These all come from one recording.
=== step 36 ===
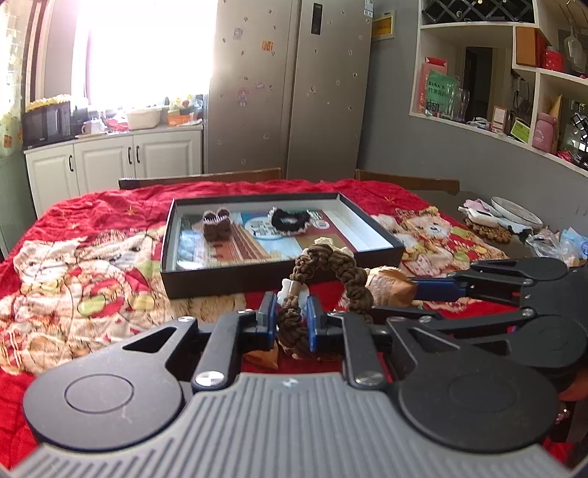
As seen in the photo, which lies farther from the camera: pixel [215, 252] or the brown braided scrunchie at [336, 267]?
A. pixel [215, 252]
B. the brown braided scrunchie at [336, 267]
A. pixel [215, 252]
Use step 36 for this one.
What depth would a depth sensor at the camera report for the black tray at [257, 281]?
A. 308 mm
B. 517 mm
A. 308 mm
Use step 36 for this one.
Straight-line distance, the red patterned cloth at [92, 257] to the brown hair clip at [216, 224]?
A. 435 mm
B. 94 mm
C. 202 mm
C. 202 mm
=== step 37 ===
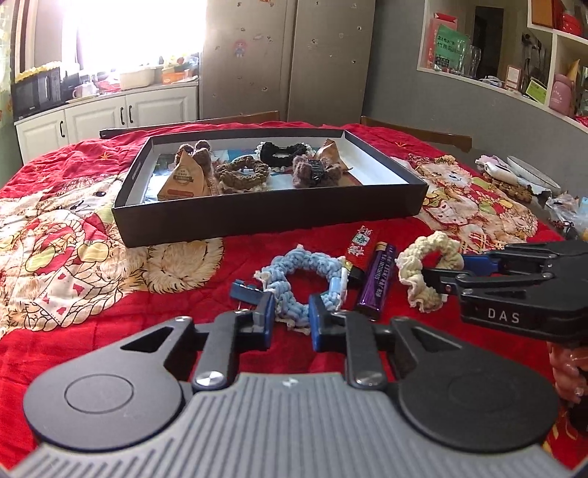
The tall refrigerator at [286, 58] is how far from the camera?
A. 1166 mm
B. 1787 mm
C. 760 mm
A. 1166 mm
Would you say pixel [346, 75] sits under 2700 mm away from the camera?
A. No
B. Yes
B. Yes
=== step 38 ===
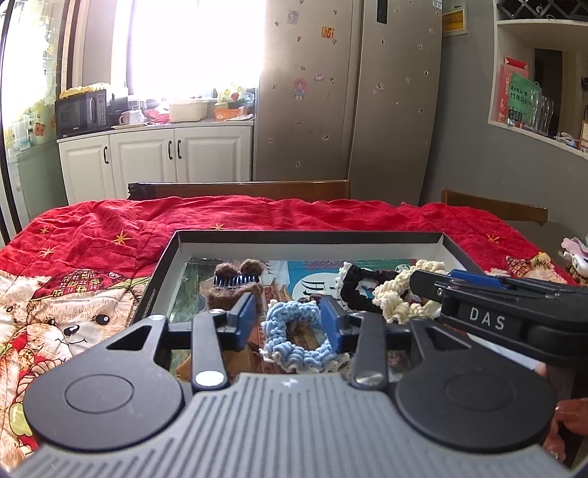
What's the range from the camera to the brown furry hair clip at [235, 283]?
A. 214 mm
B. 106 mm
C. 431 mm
A. 214 mm
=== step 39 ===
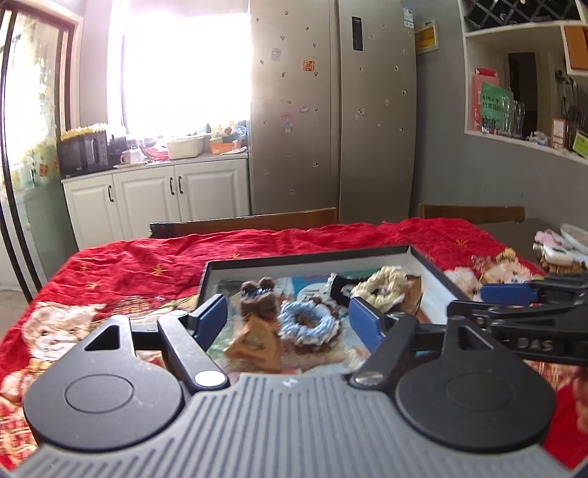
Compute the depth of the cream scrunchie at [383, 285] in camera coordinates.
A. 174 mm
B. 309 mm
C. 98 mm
B. 309 mm
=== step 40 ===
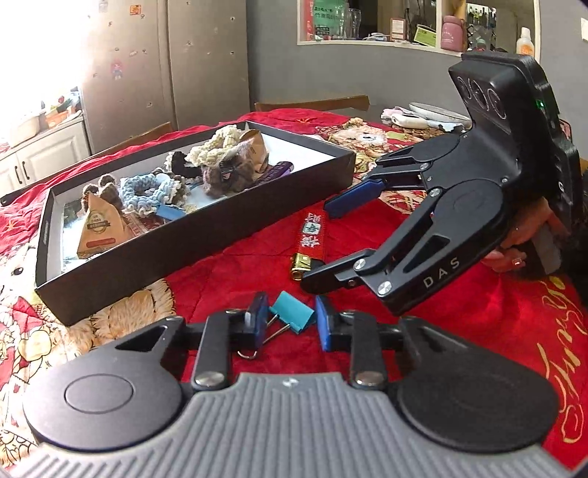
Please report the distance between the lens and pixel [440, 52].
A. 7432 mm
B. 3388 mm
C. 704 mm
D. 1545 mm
C. 704 mm
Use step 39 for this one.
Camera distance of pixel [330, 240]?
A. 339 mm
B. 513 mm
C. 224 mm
B. 513 mm
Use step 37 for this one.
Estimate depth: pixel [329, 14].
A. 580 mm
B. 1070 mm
B. 1070 mm
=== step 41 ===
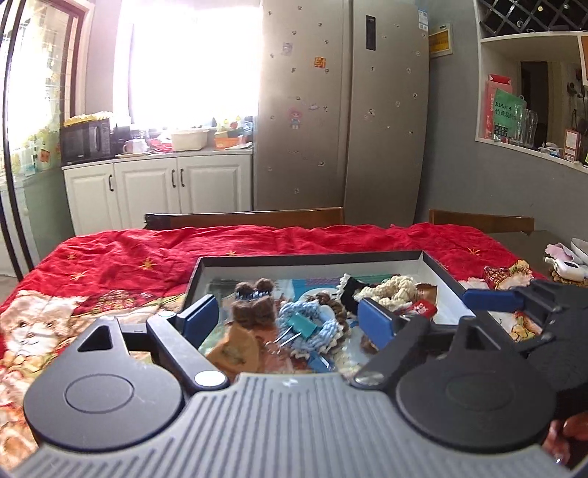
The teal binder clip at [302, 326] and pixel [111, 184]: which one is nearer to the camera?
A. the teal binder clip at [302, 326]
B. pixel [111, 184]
A. the teal binder clip at [302, 326]
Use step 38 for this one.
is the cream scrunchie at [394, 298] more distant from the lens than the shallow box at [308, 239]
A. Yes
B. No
B. No
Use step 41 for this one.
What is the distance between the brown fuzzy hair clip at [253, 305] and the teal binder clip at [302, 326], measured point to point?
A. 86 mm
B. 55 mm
B. 55 mm
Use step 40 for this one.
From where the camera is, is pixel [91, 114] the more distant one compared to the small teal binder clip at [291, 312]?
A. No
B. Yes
B. Yes
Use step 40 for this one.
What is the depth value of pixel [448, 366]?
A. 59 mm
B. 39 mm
A. 59 mm
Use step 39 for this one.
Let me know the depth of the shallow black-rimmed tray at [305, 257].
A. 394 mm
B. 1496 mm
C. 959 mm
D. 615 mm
A. 394 mm
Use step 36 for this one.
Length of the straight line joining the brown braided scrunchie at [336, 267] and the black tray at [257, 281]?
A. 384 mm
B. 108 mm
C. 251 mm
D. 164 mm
D. 164 mm
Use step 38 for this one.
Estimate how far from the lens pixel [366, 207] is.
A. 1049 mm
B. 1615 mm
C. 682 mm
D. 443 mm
D. 443 mm
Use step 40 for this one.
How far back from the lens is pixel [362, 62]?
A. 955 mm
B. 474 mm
A. 955 mm
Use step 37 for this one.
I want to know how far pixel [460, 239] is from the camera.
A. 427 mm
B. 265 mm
B. 265 mm
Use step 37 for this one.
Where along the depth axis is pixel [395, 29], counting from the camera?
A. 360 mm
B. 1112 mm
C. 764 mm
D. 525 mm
B. 1112 mm
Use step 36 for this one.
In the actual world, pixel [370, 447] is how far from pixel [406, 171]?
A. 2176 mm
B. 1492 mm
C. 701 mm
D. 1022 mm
B. 1492 mm
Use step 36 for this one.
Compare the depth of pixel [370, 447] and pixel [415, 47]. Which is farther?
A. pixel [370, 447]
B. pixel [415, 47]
B. pixel [415, 47]
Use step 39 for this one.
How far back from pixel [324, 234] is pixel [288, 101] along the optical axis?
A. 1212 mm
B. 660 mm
B. 660 mm
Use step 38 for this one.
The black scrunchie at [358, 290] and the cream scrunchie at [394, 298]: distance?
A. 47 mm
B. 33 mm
A. 47 mm
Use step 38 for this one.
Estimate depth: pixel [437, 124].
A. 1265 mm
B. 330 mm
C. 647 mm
A. 1265 mm
